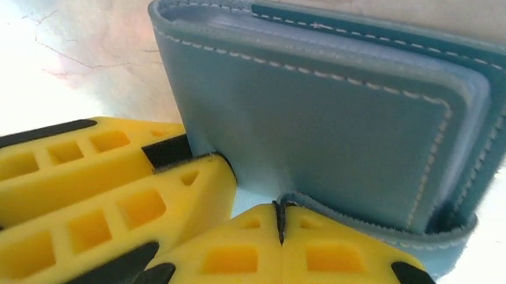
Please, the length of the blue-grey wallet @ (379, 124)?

about 82 millimeters

